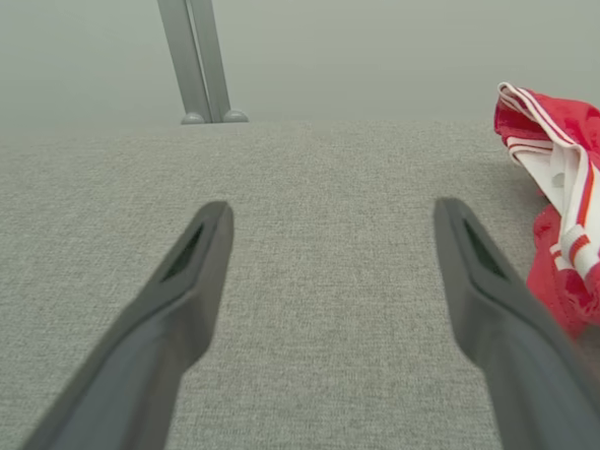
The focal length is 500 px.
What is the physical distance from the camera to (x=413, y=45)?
703mm

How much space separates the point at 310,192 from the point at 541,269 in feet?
0.492

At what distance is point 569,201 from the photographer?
0.757ft

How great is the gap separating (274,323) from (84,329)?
95 mm

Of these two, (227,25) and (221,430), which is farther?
(227,25)

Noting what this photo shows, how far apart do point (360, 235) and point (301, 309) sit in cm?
6.4

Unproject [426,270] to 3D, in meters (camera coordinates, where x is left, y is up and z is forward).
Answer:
(-0.067, -0.024, 0.269)

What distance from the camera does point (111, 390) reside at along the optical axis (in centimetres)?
7.2

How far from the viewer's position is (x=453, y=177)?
33.8cm

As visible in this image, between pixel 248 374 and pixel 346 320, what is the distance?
0.052 m

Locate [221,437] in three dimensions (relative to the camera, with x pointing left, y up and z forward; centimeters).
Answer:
(3.1, -8.3, 20.9)

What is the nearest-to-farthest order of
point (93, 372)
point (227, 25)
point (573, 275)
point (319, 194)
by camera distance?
1. point (93, 372)
2. point (573, 275)
3. point (319, 194)
4. point (227, 25)

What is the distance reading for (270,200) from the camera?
33.2 centimetres

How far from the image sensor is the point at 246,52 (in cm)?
73.2

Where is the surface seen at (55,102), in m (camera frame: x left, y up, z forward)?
(0.394, 0.198, 0.802)

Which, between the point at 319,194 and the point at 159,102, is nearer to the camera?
the point at 319,194

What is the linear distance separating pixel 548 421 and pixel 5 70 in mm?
906

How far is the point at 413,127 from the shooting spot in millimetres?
410

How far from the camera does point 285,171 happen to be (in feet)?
1.192

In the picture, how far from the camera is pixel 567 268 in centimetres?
21.0

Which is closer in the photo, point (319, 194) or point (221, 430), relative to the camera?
point (221, 430)

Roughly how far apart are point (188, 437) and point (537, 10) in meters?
0.699

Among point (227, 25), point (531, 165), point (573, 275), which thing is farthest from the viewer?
point (227, 25)
